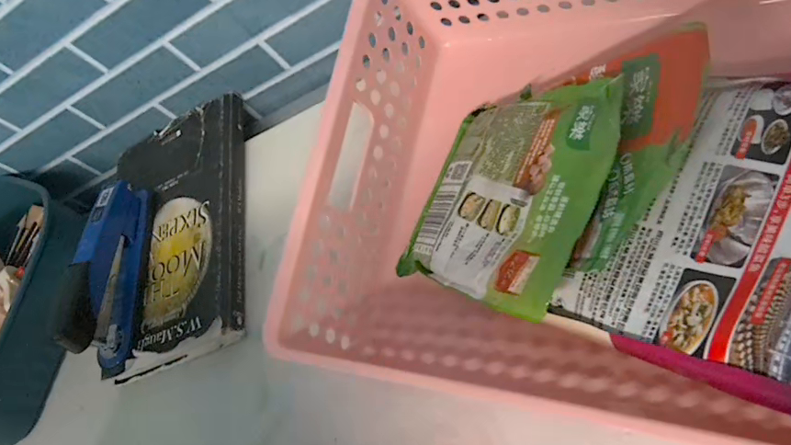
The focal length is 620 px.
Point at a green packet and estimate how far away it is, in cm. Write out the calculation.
Pixel: (534, 151)
Edge pixels: (468, 294), (564, 86)
Size in the image = sqrt((564 - 468)^2 + (294 - 86)^2) = 229 px
Real size: about 12.6 cm
Depth = focal length * real size / size in the image = 620 * 12.6 / 229 = 34.1 cm
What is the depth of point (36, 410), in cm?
59.4
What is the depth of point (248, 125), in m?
0.572
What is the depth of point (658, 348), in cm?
27.9
